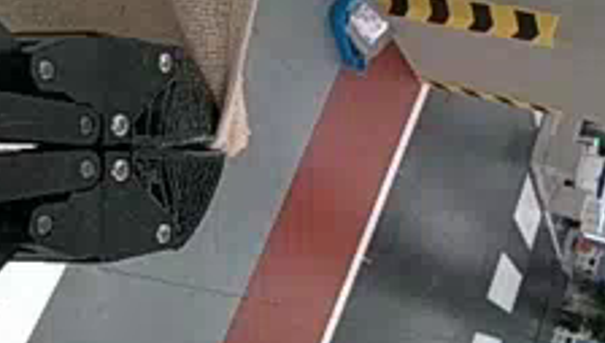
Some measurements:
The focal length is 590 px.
### For pixel (x=365, y=206) and pixel (x=474, y=320), which is farther from the camera? Answer in a sentence.
Of pixel (x=365, y=206) and pixel (x=474, y=320), the one with the larger depth is pixel (x=474, y=320).

### Compute the depth of pixel (x=530, y=190) in camera coordinates. Measure in m. Tell me briefly.
By my estimate, pixel (x=530, y=190) is 6.88 m from the camera.

### Compare the depth of pixel (x=233, y=301) and pixel (x=555, y=176). Which is farther? Answer in a sentence.
Checking pixel (x=233, y=301) against pixel (x=555, y=176), the farther from the camera turns out to be pixel (x=555, y=176).

